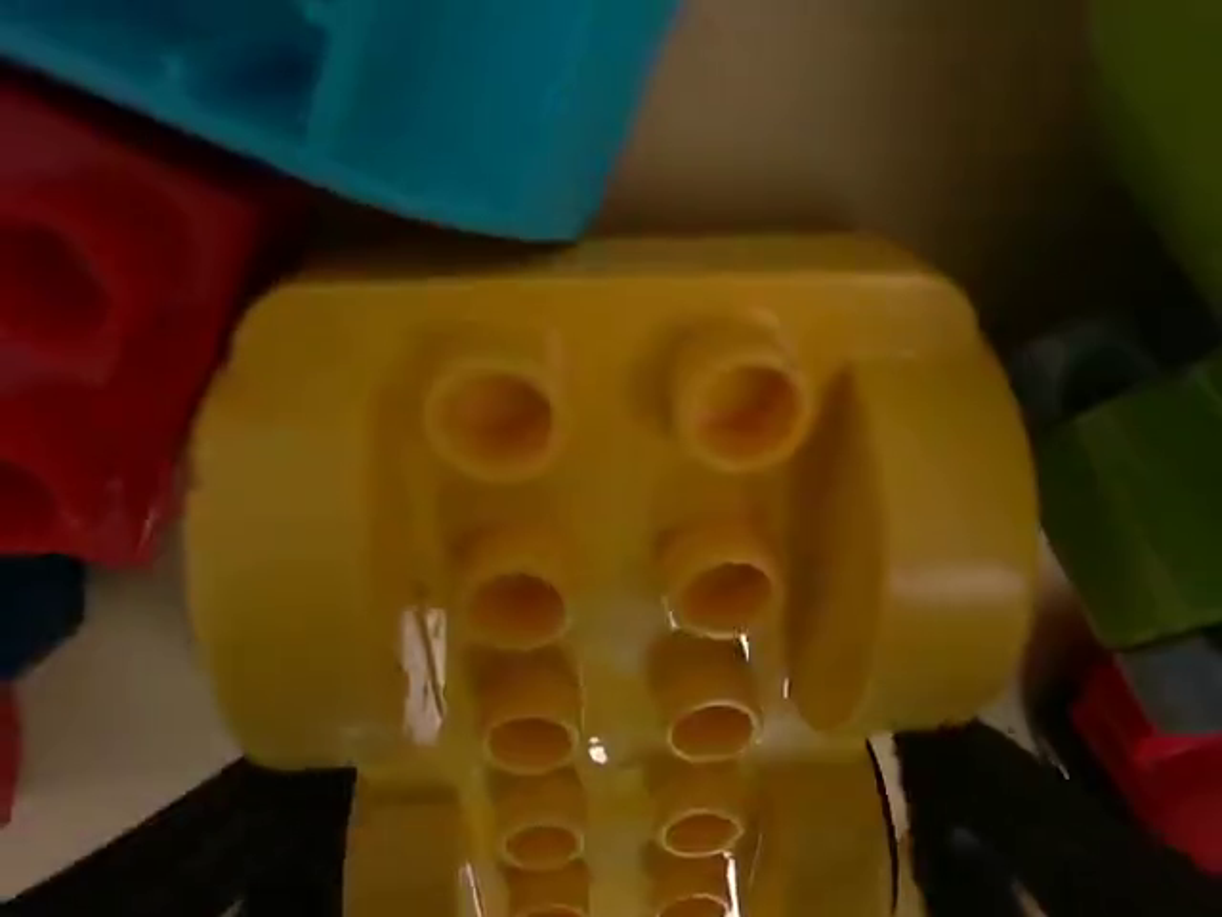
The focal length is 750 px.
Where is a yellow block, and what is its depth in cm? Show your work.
Location: (611, 383)
Edge pixels: (186, 575), (1035, 575)
Size in pixels = 1035 − 186 = 849 px
Physical size ≈ 6.1 cm
Distance = focal length × physical size ÷ size in pixels = 750 × 6.1 ÷ 849 = 5.4 cm
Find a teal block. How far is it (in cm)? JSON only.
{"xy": [499, 98], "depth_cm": 4.4}
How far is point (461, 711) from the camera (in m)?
0.070
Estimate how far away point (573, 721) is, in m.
0.067
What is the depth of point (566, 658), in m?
0.068
